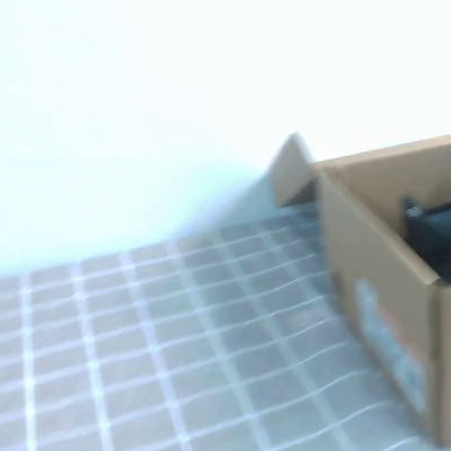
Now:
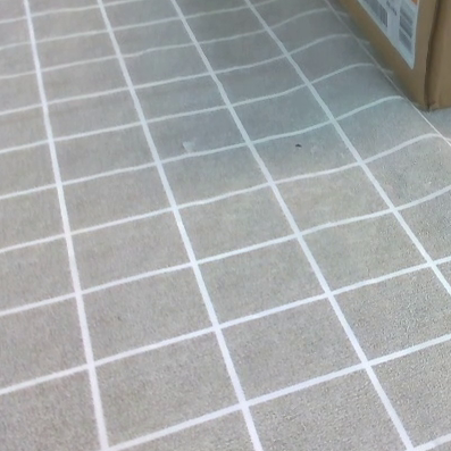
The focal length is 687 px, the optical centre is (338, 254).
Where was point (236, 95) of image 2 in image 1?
[273, 441]
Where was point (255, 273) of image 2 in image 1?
out of view
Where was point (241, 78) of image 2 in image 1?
[276, 421]
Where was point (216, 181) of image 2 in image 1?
out of view
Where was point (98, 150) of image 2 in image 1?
out of view
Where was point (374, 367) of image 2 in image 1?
out of view
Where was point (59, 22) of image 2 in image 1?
[119, 368]
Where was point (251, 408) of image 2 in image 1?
out of view
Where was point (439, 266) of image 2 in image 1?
out of view
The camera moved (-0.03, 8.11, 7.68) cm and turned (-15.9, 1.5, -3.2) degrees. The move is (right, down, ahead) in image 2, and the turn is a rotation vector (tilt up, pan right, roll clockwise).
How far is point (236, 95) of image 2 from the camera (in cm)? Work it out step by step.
Match in image 1: (273, 441)
Lens distortion: small
Corrected for the turn = (273, 441) rotated by (15.9, -1.5, 3.2) degrees = (252, 242)
Parallax in y = 242 - 95 = 147 px
Pixels from centre = 242 - 254 = -12 px
Depth = (focal length * move down - pixels from centre * move ahead) / parallax = (687 * 8.11 - (-12) * 7.68) / 147 = (5571.57 - (-92.16)) / 147 = 5663.73 / 147 = 38.5 cm
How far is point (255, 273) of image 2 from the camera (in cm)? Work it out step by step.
Match in image 1: out of view, so can't triangulate
Estimated depth ≈ 29.3 cm
